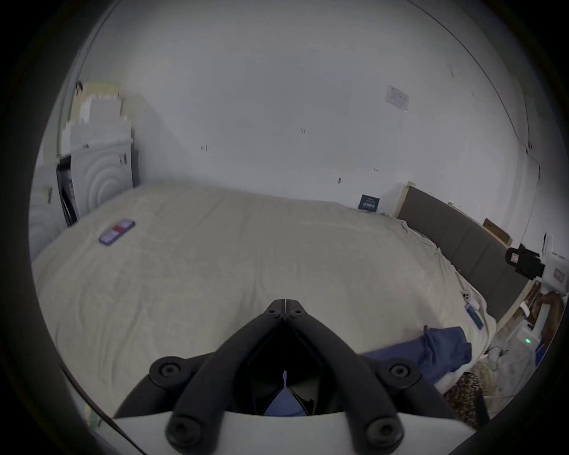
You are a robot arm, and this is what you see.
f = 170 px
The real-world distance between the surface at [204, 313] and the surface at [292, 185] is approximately 1.00m.
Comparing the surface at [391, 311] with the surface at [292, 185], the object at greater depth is the surface at [292, 185].
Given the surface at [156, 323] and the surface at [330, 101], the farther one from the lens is the surface at [330, 101].
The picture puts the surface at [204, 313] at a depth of 0.30m.
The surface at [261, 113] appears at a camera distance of 0.91m.
